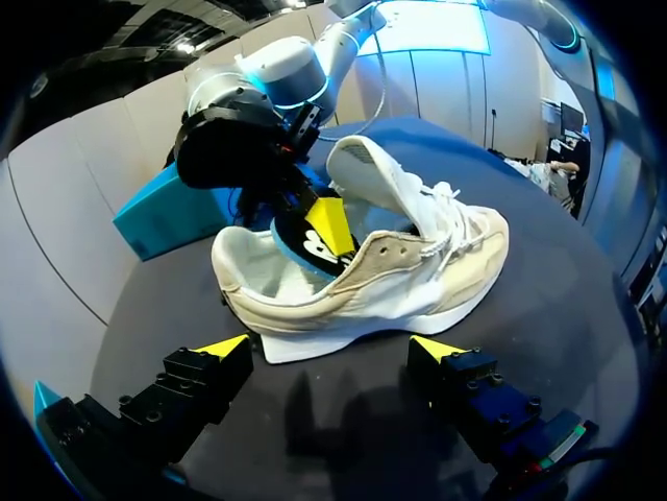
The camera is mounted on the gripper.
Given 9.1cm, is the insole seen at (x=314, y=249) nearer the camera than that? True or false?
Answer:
false
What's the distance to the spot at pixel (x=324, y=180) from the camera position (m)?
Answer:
Roughly 0.446m from the viewpoint.
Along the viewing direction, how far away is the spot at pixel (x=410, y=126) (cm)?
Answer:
Estimated at 66.0cm.
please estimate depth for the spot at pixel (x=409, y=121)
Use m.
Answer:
Close to 0.726m.
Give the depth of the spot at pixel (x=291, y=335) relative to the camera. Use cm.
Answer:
That's 15.8cm.
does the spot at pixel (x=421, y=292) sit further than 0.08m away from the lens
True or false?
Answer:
true
